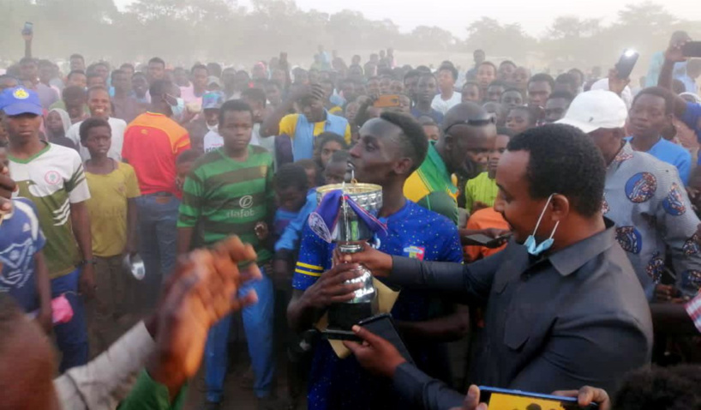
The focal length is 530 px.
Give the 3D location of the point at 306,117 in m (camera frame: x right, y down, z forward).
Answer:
(-0.52, -1.04, 6.30)

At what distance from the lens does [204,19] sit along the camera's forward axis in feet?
153

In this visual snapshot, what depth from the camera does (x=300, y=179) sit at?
411cm

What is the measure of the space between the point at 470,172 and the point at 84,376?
2.93 meters

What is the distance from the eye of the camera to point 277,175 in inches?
165

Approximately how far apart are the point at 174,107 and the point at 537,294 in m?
7.43

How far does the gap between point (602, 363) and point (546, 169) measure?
0.63 metres

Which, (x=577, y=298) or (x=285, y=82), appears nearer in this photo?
(x=577, y=298)

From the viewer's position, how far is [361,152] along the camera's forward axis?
108 inches

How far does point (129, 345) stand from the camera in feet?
4.87

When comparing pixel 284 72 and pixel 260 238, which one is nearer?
pixel 260 238

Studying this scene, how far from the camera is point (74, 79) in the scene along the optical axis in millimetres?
10133

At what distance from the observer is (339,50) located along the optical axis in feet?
152

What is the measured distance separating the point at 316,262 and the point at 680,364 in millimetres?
1510

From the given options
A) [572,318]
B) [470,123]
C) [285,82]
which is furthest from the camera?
[285,82]

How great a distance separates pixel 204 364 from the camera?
14.8 ft

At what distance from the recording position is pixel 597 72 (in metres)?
16.7

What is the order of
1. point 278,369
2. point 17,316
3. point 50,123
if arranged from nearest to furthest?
1. point 17,316
2. point 278,369
3. point 50,123

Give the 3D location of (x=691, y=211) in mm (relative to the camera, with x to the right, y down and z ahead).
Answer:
(1952, 37, 3051)

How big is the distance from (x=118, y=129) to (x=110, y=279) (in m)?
2.22

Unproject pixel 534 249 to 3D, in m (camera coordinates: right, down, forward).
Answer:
(0.63, 0.15, 1.83)

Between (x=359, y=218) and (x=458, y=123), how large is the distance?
196 centimetres

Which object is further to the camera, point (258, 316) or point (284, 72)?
point (284, 72)
